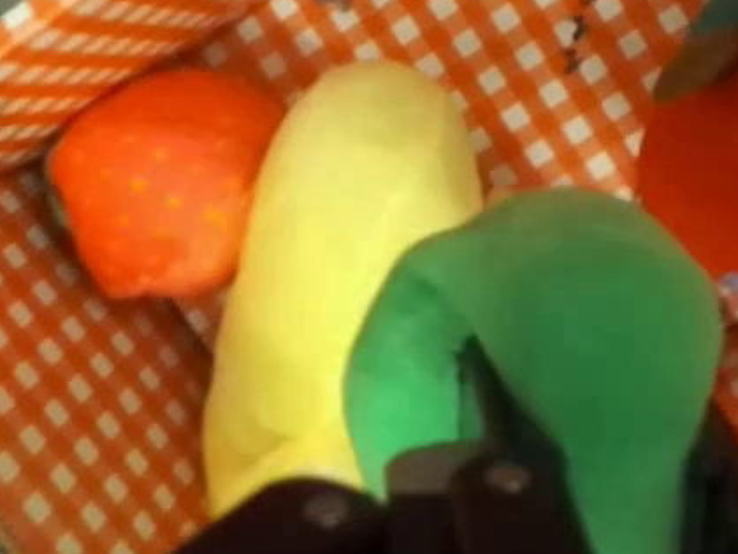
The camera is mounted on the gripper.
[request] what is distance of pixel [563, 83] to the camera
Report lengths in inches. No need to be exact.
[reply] 12 in.
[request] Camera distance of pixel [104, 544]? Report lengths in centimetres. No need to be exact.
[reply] Estimated at 27 cm.
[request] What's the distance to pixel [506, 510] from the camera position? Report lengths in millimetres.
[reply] The camera is 122 mm from pixel [506, 510].
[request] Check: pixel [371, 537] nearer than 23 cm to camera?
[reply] yes
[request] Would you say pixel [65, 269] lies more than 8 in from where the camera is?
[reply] yes
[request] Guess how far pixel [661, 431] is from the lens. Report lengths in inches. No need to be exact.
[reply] 6 in.
